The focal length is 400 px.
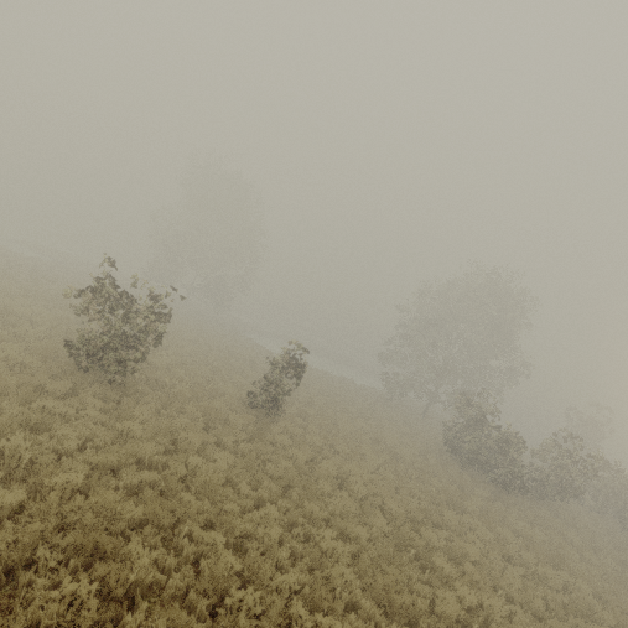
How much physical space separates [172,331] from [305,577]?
77.3 ft

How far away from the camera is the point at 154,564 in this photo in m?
5.58

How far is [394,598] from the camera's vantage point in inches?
290

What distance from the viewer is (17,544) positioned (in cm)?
510

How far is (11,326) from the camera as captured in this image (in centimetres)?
1424

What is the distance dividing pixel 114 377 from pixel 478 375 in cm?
3162

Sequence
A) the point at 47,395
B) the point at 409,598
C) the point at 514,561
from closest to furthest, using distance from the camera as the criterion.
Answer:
the point at 409,598, the point at 47,395, the point at 514,561

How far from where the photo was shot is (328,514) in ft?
33.3

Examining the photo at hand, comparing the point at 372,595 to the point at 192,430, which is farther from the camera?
the point at 192,430

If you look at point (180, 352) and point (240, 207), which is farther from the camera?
point (240, 207)

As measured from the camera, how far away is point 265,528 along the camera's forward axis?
8182 mm

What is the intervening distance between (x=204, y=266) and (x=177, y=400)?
3411 centimetres

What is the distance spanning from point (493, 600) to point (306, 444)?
309 inches

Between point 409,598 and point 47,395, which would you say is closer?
point 409,598

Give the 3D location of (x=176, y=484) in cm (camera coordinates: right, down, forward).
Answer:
(-293, 364, 797)

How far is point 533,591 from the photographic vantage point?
1000cm

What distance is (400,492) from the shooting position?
13895 mm

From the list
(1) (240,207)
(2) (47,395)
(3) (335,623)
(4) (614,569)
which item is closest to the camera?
(3) (335,623)

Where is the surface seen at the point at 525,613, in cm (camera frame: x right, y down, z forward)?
(503, 722, 950)

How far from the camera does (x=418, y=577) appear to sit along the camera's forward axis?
899cm

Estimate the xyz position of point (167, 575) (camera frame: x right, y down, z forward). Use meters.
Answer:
(-2.41, 4.30, 6.07)
